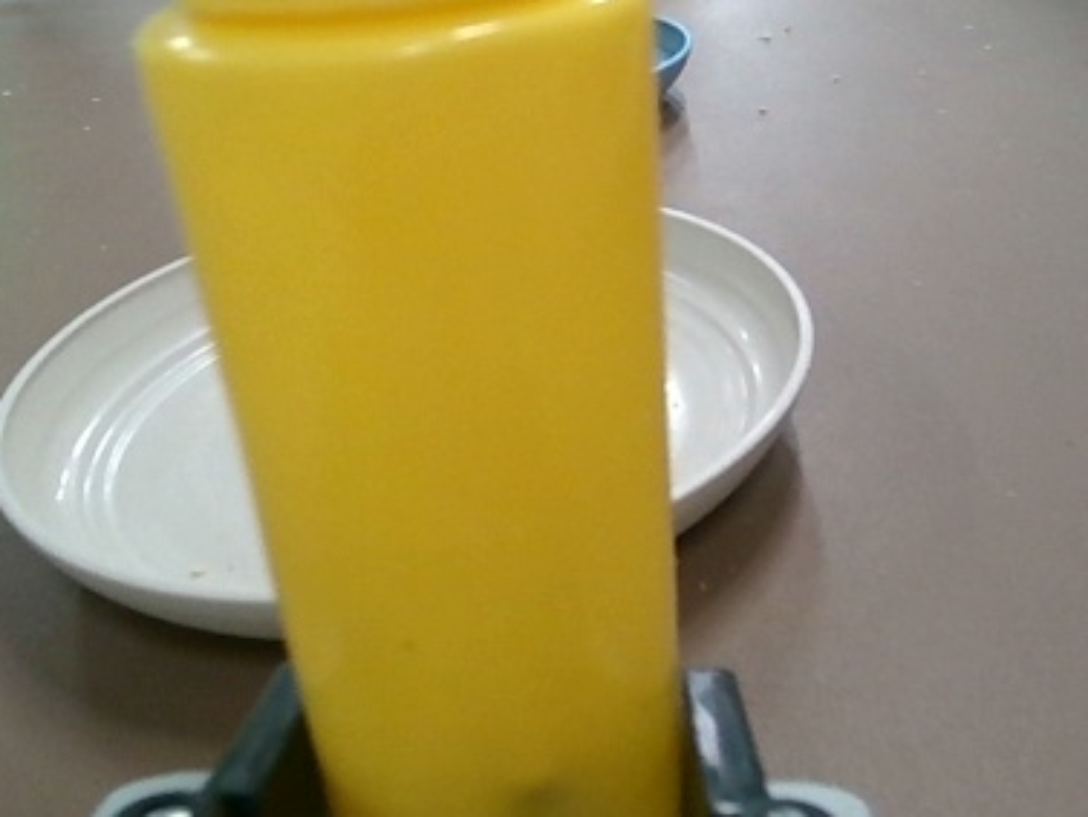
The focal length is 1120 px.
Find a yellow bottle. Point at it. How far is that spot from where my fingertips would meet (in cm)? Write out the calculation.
Where the fingertips would meet: pixel (513, 726), depth ≈ 16.4 cm
Yellow bottle: pixel (425, 373), depth ≈ 9.2 cm
Forward = object depth - fingertip depth = 9.2 - 16.4 = -7.2 cm
Right of the fingertips ≈ -0.2 cm
Down from the fingertips ≈ -5.5 cm
Total distance = √(forward² + right² + down²) = √((-7.2)² + (-0.2)² + (-5.5)²) = 9.1 cm
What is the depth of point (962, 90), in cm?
52.5
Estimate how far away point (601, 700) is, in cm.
11.6
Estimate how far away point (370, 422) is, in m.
0.09
